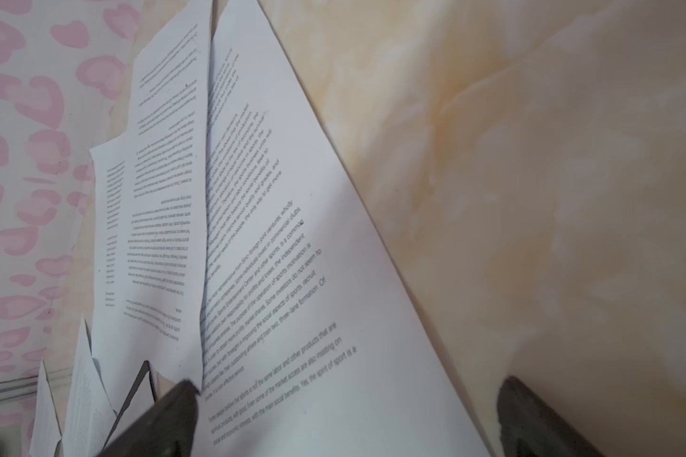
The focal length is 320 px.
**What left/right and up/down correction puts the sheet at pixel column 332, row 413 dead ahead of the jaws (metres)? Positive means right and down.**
-0.005, 0.048

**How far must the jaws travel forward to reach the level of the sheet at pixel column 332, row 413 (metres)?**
0.027

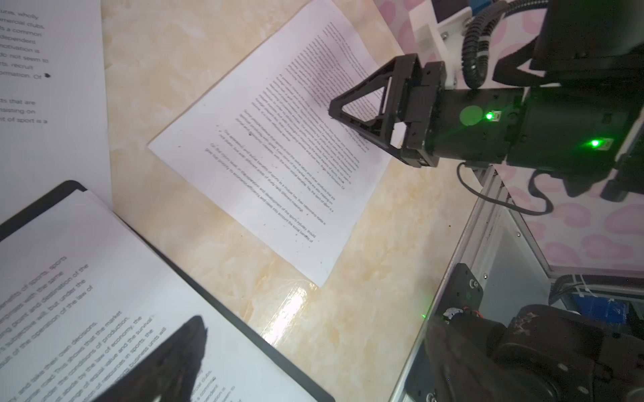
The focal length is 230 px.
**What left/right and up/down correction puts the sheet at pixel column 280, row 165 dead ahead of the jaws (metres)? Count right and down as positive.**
-0.034, -0.010

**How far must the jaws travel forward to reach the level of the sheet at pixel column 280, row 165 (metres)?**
0.174

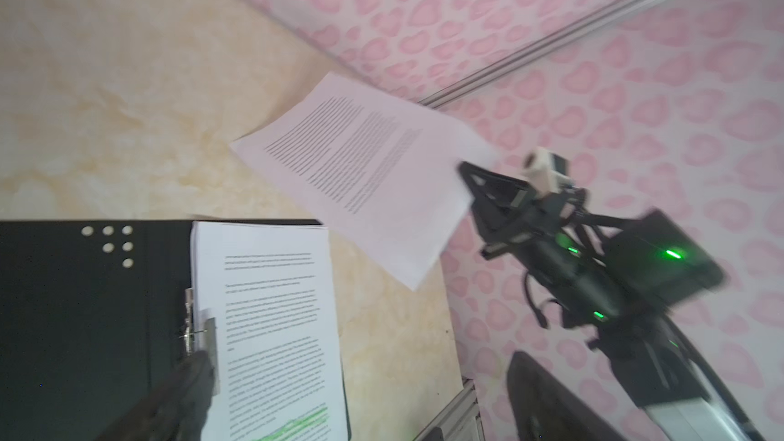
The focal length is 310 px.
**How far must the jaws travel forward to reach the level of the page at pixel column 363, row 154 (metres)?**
0.329

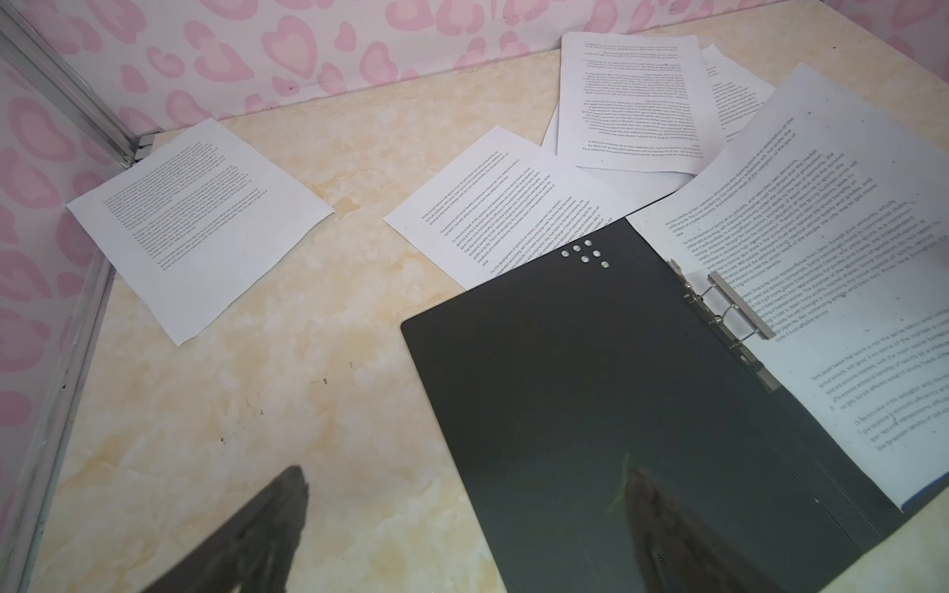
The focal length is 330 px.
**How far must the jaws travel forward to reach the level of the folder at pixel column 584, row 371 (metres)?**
0.175

